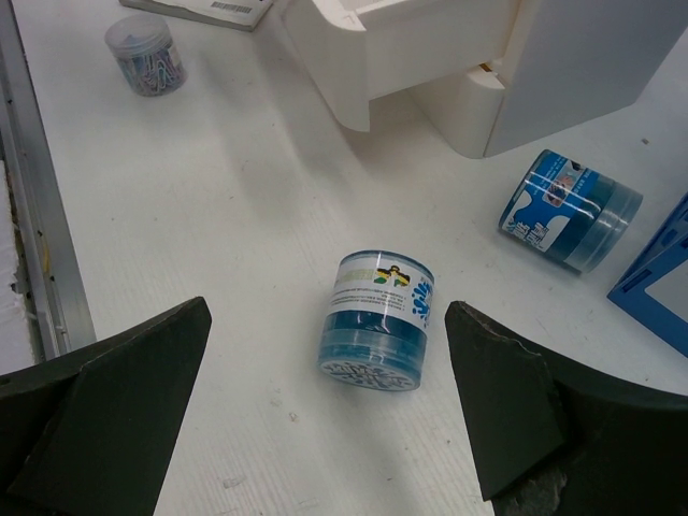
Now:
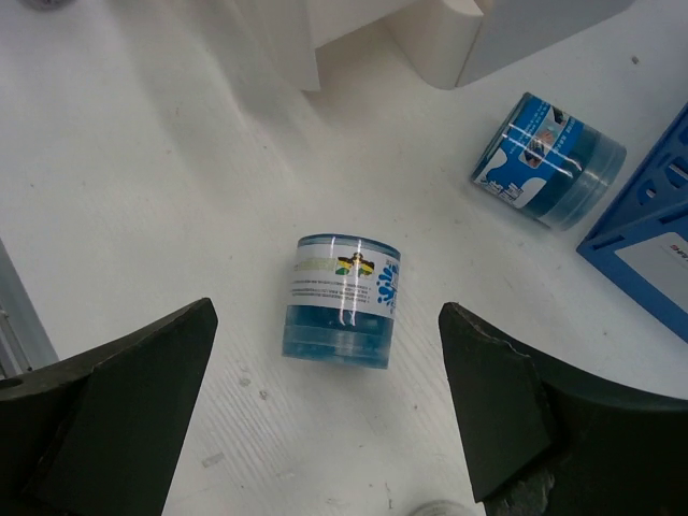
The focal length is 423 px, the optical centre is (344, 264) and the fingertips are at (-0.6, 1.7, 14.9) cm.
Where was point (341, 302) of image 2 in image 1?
[378, 307]
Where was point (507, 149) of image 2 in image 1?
[531, 191]
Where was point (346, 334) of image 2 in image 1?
[381, 337]
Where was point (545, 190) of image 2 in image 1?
[569, 229]
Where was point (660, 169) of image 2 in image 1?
[680, 220]
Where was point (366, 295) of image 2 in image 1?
[401, 303]
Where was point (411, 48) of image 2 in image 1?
[443, 125]
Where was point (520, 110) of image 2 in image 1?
[540, 161]
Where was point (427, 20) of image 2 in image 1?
[457, 98]
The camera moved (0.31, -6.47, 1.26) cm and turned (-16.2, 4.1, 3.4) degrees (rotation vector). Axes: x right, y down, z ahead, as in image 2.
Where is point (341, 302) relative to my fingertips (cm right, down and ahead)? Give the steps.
Match in image 1: (378, 307)
Lens distortion: small
Corrected for the turn = (378, 307) rotated by (16.2, -4.1, -3.4) degrees = (347, 185)
Parallax in y = 185 - 302 = -117 px
Pixels from centre = 185 - 264 = -79 px
Depth = (focal length × move down - pixels from centre × move ahead) / parallax = (423 × (-6.47) - (-79) × 1.26) / (-117) = (-2736.81 - (-99.54)) / (-117) = -2637.27 / (-117) = 22.5 cm
Right of the camera = (x - centre x) × depth / focal length = (341 - 344) × 22.5 / 423 = -0.2 cm
Down from the camera = (y - centre y) × depth / focal length = (302 - 264) × 22.5 / 423 = 2.0 cm
Offset = (right, down, depth) - fingertips = (-0.2, 2.0, 22.5) - (-0.6, 1.7, 14.9) = (0.4, 0.3, 7.6) cm
Between the fingers? no
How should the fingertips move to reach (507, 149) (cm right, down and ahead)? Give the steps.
Match in image 1: (531, 191)
Lens distortion: small
Corrected for the turn = (531, 191) rotated by (16.2, -4.1, -3.4) degrees = (503, 51)
Parallax in y = 51 - 149 = -98 px
Pixels from centre = 51 - 264 = -213 px
Depth = (focal length × move down - pixels from centre × move ahead) / parallax = (423 × (-6.47) - (-213) × 1.26) / (-98) = (-2736.81 - (-268.38)) / (-98) = -2468.43 / (-98) = 25.2 cm
Right of the camera = (x - centre x) × depth / focal length = (507 - 344) × 25.2 / 423 = 9.7 cm
Down from the camera = (y - centre y) × depth / focal length = (149 - 264) × 25.2 / 423 = -6.9 cm
Offset = (right, down, depth) - fingertips = (9.7, -6.9, 25.2) - (-0.6, 1.7, 14.9) = (10.3, -8.6, 10.3) cm
Between the fingers? no
